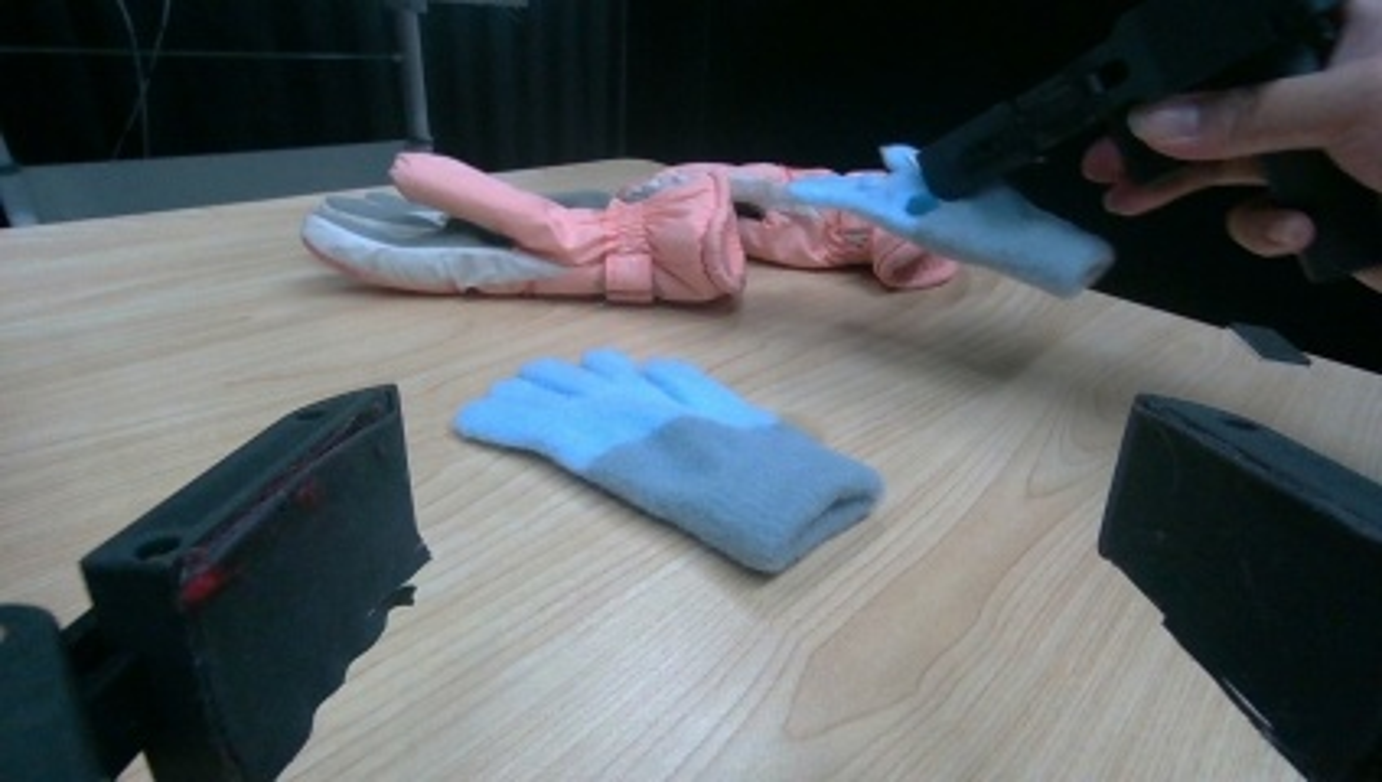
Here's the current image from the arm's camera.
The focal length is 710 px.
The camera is 13.3 cm above the table.
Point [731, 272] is 2.3 cm above the table.
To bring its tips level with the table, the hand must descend 7.2 cm.
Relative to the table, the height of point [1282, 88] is 12.3 cm.
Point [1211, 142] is 10.6 cm above the table.
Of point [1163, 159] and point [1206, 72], point [1163, 159] is lower.
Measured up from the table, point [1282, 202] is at 8.8 cm.
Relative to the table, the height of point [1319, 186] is 9.6 cm.
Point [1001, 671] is 0.0 cm above the table.
